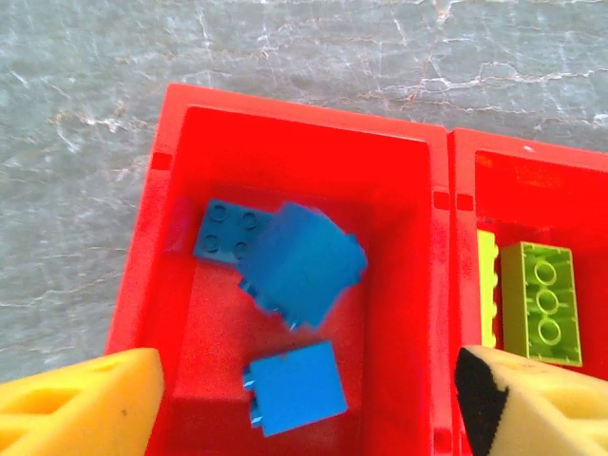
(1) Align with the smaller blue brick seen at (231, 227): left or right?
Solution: Left
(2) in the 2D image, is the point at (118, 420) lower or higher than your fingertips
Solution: Lower
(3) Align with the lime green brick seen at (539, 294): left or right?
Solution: Right
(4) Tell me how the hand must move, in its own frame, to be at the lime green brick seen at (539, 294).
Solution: Right 12.9 centimeters / down 4.9 centimeters / forward 10.1 centimeters
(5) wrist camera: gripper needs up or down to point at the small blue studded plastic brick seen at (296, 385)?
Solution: Down
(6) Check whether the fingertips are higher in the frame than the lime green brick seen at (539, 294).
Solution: No
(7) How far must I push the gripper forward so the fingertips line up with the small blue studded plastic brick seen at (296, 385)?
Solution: 5.1 centimeters
